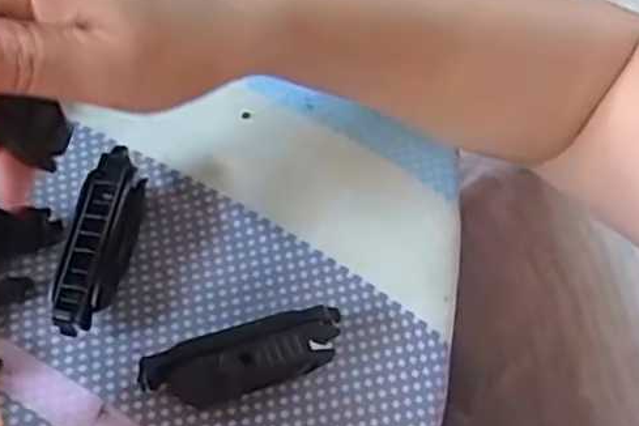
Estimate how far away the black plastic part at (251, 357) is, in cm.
28.9
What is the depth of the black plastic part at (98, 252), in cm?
30.5
